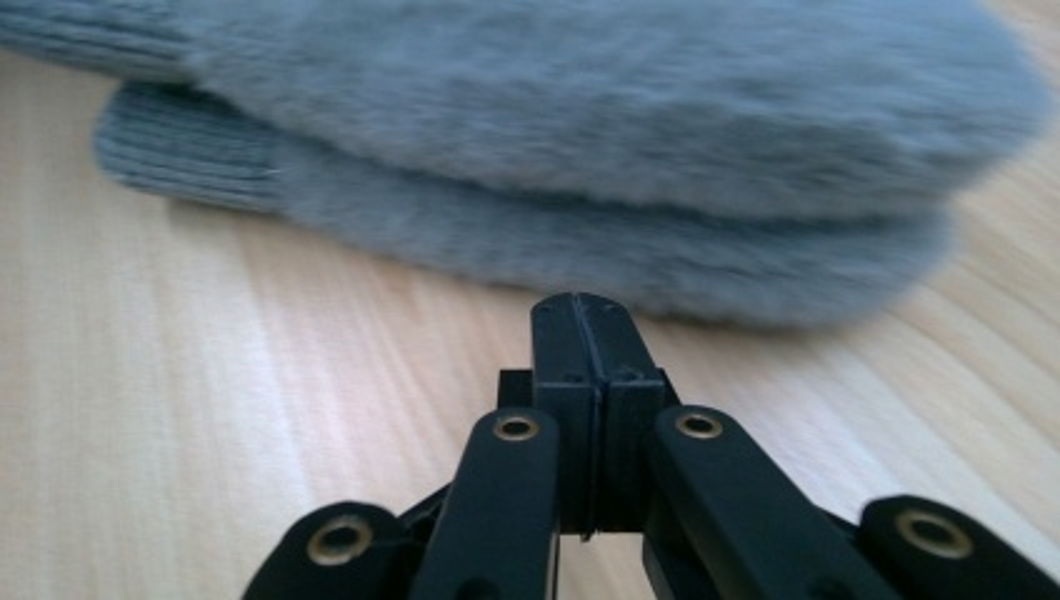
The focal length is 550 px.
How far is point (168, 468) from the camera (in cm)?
13.0
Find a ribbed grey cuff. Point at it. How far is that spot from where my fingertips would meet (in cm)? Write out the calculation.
Where the fingertips would meet: pixel (572, 331), depth ≈ 11.2 cm
Ribbed grey cuff: pixel (181, 148), depth ≈ 15.1 cm
Ahead = object depth - fingertip depth = 15.1 - 11.2 = 3.9 cm
Right of the fingertips ≈ -10.6 cm
Down from the fingertips ≈ -4.9 cm
Distance = sqrt(ahead^2 + right^2 + down^2) = sqrt(3.9^2 + (-10.6)^2 + (-4.9)^2) = 12.3 cm
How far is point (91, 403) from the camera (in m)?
0.140
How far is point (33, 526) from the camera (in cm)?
12.6
